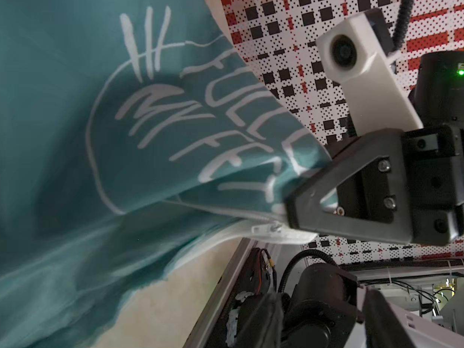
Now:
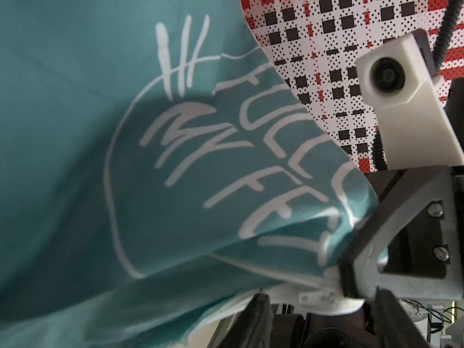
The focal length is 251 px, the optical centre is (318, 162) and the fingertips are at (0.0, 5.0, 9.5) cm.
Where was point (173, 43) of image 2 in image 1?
[137, 31]
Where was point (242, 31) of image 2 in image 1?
[206, 21]
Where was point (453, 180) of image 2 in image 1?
[404, 141]
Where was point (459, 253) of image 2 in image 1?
[407, 203]
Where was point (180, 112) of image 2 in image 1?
[150, 92]
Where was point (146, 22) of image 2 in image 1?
[111, 13]
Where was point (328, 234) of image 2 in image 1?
[273, 177]
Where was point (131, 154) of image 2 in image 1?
[107, 125]
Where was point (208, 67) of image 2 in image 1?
[174, 53]
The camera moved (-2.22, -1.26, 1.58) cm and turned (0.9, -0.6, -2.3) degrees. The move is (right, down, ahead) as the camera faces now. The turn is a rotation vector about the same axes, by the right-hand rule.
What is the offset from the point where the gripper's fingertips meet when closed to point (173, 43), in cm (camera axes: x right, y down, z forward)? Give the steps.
In image 1: (137, 31)
Lens distortion: small
With the camera's turn undone = (137, 31) rotated by (-0.9, 0.6, 2.3) degrees = (148, 30)
Parallax in x = 148 - 173 = -25 px
Pixels from centre = 148 - 318 = -170 px
Depth = (focal length * move right - pixels from centre * move ahead) / parallax = (251 * (-2.22) - (-170) * 1.58) / (-25) = (-557.22 - (-268.6)) / (-25) = -288.62 / (-25) = 11.5 cm
Right of the camera ~ -6.7 cm
Down from the camera ~ -5.1 cm
Offset = (right, down, depth) - fingertips = (-6.7, -5.1, 11.5) - (0.0, 5.0, 9.5) = (-6.7, -10.1, 2.0) cm
Between the fingers? no
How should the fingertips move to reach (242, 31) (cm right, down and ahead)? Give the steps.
In image 1: (206, 21)
Lens distortion: small
With the camera's turn undone = (206, 21) rotated by (-0.9, 0.6, 2.3) degrees = (216, 23)
Parallax in x = 216 - 242 = -26 px
Pixels from centre = 216 - 318 = -102 px
Depth = (focal length * move right - pixels from centre * move ahead) / parallax = (251 * (-2.22) - (-102) * 1.58) / (-26) = (-557.22 - (-161.16)) / (-26) = -396.06 / (-26) = 15.2 cm
Right of the camera ~ -4.7 cm
Down from the camera ~ -7.4 cm
Offset = (right, down, depth) - fingertips = (-4.7, -7.4, 15.2) - (0.0, 5.0, 9.5) = (-4.7, -12.4, 5.7) cm
Between the fingers? no
